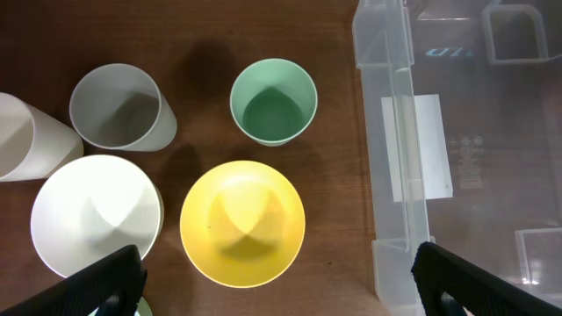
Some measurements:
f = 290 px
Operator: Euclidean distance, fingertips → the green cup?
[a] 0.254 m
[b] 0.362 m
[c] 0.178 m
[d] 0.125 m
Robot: [a]
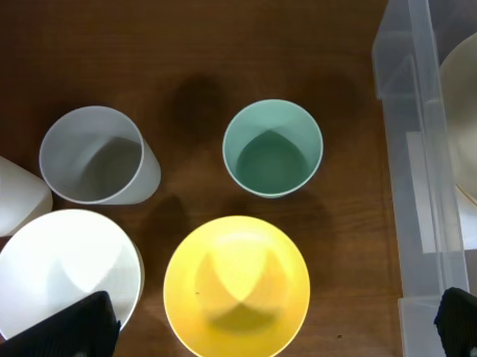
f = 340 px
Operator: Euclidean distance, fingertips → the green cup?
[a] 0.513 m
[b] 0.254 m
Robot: [b]
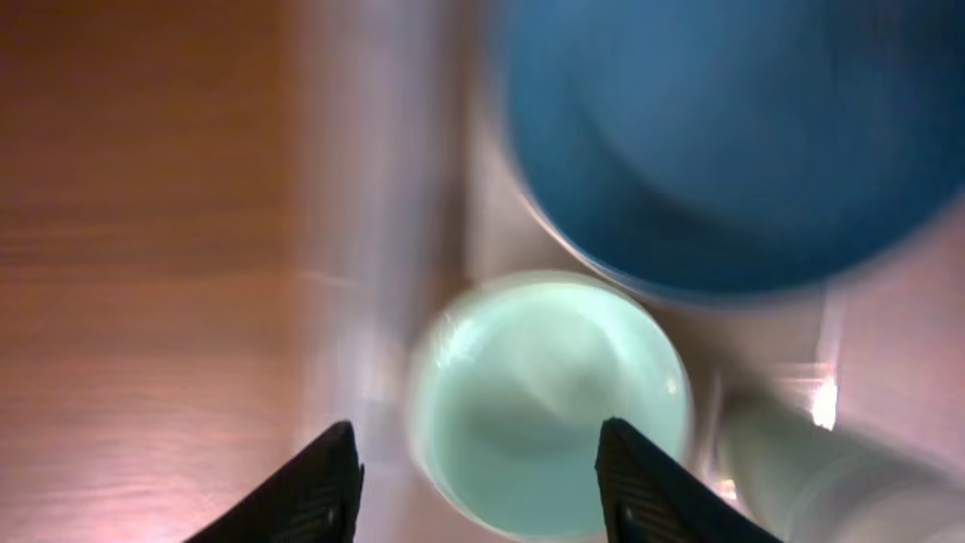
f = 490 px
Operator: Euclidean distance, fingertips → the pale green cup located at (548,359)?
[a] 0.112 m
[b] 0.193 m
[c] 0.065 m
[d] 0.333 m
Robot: [b]
